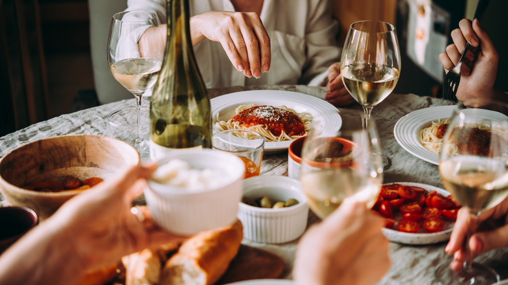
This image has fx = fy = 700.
camera depth of the plate of cherry tomato at (416,213) (mm) = 996
width across the wine glass at (342,164) (mm) = 101
approx. length of the plate of spaghetti at (273,114) (mm) = 244
true width of the white ceramic bowl at (198,202) (mm) = 98
the white plate at (277,99) estimated length (mm) = 255
further back: the wine glass at (342,164) or the white plate at (277,99) = white plate
larger camera distance the plate of spaghetti at (273,114) or the white ceramic bowl at (198,202) = plate of spaghetti
